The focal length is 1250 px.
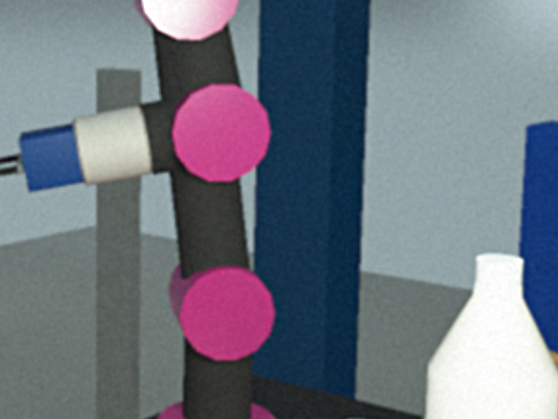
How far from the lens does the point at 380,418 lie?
148.8 cm

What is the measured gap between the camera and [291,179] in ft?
8.12

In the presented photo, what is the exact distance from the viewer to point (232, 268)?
1.29 m

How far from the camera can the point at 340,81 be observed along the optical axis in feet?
7.93

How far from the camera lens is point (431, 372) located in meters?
0.89
